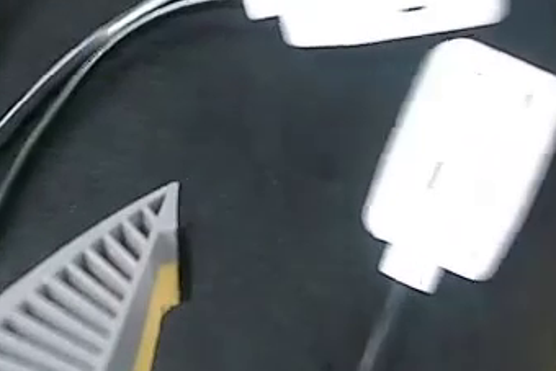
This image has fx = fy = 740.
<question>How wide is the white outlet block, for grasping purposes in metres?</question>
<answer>0.038 meters</answer>
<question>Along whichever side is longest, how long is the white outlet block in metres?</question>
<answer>0.062 meters</answer>
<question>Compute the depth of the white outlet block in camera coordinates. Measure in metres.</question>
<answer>0.183 meters</answer>
